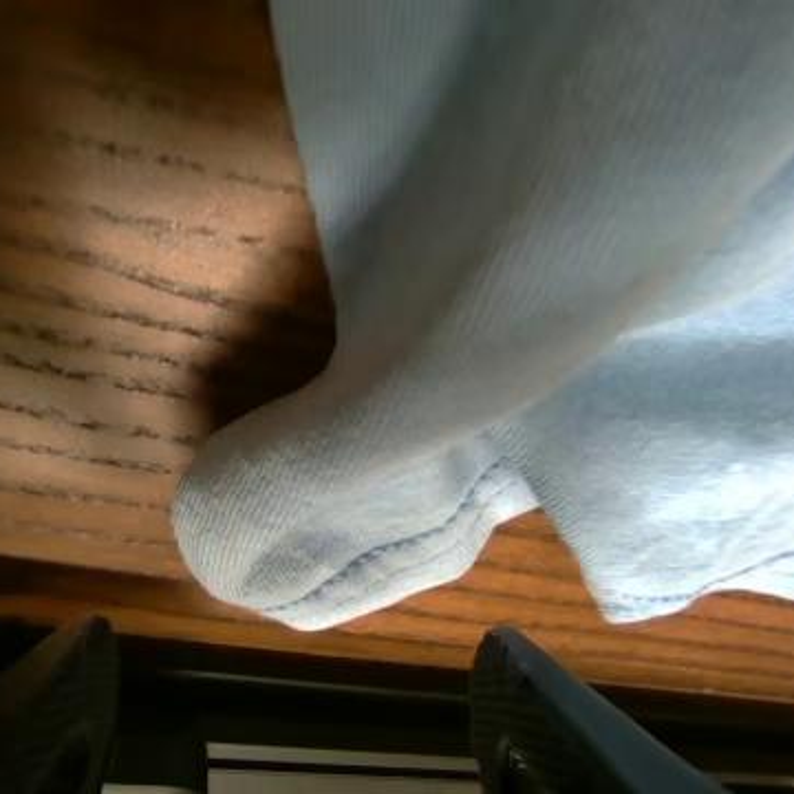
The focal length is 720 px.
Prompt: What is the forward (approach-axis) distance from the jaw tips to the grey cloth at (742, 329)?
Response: 15 millimeters

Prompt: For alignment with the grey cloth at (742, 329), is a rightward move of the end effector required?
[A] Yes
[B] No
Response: [A] Yes

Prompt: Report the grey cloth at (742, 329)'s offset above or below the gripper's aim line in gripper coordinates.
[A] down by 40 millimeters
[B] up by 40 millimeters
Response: [B] up by 40 millimeters

